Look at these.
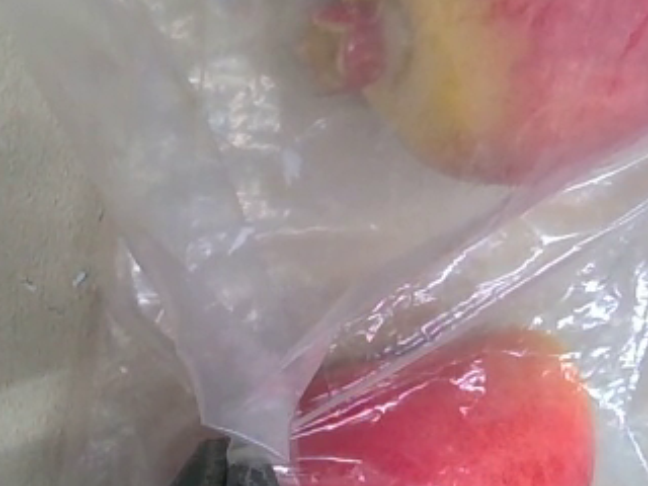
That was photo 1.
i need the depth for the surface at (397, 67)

Along the camera's viewing axis, the surface at (397, 67) is 6.4 in out.

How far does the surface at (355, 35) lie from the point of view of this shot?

The depth of the surface at (355, 35) is 6.4 in.

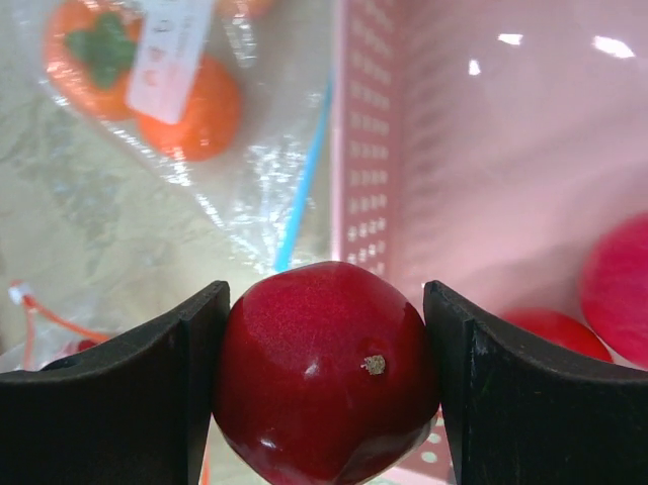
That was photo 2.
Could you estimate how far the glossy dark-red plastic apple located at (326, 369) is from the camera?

The photo places the glossy dark-red plastic apple located at (326, 369) at a depth of 4.1 in.

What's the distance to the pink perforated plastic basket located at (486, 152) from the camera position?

The scene depth at the pink perforated plastic basket located at (486, 152) is 9.6 in.

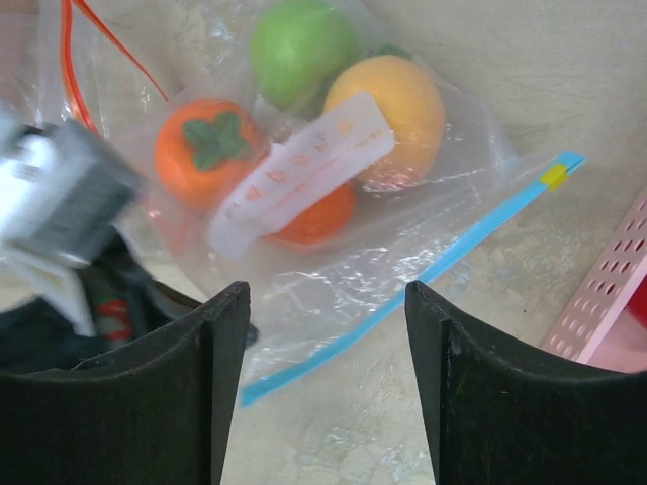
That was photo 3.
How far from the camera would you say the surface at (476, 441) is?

The surface at (476, 441) sits 3.3 in from the camera.

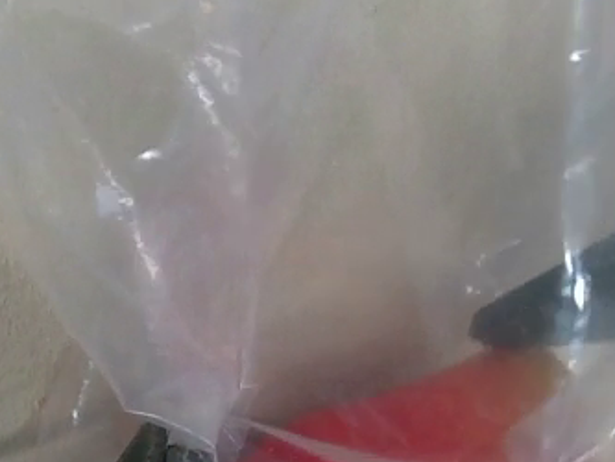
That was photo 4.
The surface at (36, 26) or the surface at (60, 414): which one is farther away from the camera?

Looking at the surface at (36, 26) and the surface at (60, 414), the one further back is the surface at (60, 414).

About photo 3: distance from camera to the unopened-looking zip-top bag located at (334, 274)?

The scene depth at the unopened-looking zip-top bag located at (334, 274) is 12.8 in.

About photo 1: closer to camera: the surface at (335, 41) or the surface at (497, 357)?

In the comparison between the surface at (335, 41) and the surface at (497, 357), the closer to the camera is the surface at (335, 41).

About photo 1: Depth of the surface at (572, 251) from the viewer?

From where the picture was taken, the surface at (572, 251) is about 9.5 in away.

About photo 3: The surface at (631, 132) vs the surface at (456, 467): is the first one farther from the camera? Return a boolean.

true

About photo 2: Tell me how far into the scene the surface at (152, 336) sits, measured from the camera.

As far as I can tell, the surface at (152, 336) is 3.6 in from the camera.

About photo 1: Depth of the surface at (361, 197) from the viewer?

Relative to the camera, the surface at (361, 197) sits at a depth of 7.3 in.

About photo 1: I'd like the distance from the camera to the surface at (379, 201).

The surface at (379, 201) lies at roughly 7.4 in from the camera.

